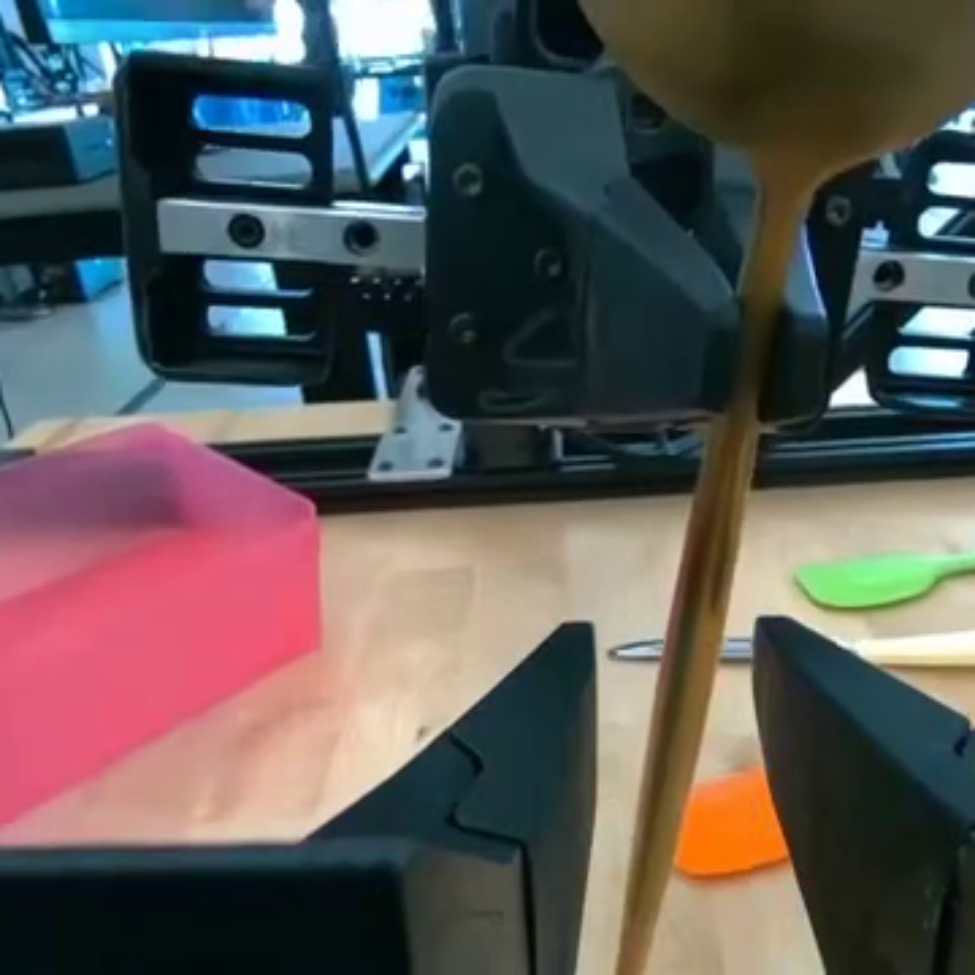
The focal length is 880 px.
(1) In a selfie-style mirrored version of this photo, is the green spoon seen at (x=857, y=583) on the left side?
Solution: Yes
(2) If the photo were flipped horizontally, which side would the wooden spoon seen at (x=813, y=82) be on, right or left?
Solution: Left
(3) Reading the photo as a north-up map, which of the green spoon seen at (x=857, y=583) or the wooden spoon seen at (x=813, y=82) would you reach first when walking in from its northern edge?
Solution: The wooden spoon
